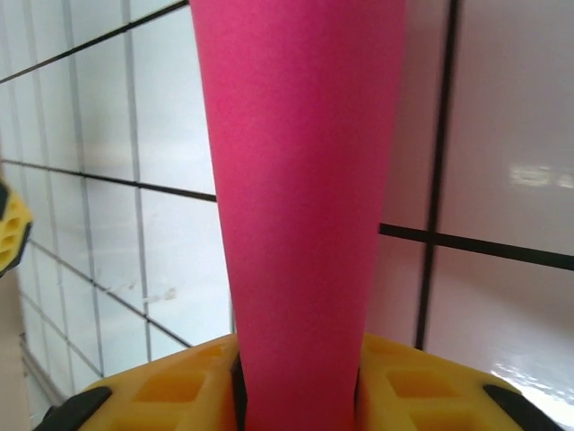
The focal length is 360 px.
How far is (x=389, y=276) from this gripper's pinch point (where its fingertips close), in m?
0.051

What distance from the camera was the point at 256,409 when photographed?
0.221 feet

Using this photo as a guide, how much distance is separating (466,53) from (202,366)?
10.8 centimetres

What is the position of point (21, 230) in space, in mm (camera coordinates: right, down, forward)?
(-164, 7, 217)

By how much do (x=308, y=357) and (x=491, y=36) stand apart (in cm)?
9.8

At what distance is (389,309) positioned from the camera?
130 millimetres

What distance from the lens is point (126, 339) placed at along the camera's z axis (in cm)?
29.6

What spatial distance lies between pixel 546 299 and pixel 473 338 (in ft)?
0.082

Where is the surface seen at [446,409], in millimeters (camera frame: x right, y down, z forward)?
(26, 31, 58)

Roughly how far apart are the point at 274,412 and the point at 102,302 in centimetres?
30.5

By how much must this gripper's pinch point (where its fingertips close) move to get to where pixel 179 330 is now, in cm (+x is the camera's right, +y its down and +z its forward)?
(-7.3, 4.0, 14.1)

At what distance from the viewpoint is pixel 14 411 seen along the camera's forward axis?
612 mm

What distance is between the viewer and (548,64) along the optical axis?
9.0 cm

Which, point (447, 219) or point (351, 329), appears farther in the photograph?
point (447, 219)

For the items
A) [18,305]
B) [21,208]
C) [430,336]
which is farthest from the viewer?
[18,305]

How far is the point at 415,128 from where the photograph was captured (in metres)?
0.114

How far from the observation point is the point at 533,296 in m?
0.099

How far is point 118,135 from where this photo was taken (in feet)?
0.828

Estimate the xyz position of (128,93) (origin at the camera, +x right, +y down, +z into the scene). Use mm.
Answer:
(-105, -83, 234)

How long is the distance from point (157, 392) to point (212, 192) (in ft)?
0.424

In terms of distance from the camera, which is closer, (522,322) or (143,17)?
(522,322)

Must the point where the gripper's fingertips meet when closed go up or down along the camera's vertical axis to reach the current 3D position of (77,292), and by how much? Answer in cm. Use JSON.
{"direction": "down", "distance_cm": 4.1}

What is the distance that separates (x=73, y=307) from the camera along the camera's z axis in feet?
1.255

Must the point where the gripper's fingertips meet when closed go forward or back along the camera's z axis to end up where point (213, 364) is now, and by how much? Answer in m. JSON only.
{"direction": "back", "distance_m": 0.021}

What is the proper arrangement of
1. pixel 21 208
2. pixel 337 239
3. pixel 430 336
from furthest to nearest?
1. pixel 21 208
2. pixel 430 336
3. pixel 337 239

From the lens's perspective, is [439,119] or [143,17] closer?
[439,119]
